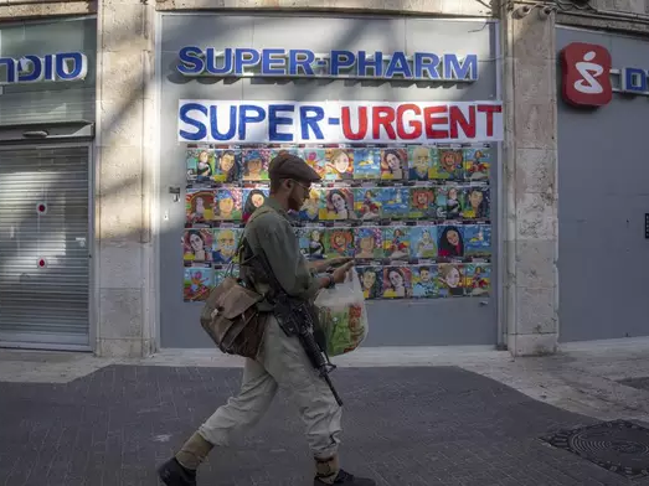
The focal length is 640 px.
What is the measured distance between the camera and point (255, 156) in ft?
25.0

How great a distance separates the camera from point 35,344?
8.01 meters

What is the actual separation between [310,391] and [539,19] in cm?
611

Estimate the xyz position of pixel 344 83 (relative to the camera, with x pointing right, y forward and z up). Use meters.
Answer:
(0.24, 7.70, 1.93)

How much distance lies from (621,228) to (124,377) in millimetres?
6289

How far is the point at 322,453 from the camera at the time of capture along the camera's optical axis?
11.4 feet

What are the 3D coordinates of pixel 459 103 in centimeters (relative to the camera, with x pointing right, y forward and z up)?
(165, 773, 171)

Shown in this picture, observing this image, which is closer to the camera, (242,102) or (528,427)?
(528,427)

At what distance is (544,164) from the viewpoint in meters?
7.63

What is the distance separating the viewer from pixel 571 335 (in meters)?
7.91

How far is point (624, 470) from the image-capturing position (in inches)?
157

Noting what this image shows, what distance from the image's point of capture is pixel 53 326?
7.97 metres

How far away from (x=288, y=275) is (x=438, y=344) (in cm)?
471

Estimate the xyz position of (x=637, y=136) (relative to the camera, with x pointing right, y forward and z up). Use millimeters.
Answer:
(4111, 8231, 1395)

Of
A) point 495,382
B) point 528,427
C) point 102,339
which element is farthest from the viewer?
point 102,339

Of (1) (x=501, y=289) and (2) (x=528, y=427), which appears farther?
(1) (x=501, y=289)

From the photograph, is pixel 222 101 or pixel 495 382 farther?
pixel 222 101

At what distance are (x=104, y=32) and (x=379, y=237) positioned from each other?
402cm

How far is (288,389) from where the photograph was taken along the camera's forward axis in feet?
11.5

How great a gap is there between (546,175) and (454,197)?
1139mm

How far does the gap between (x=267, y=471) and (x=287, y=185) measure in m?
1.87

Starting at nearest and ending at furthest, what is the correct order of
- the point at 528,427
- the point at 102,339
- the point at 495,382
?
the point at 528,427 → the point at 495,382 → the point at 102,339

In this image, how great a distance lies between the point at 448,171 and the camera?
7.71 m
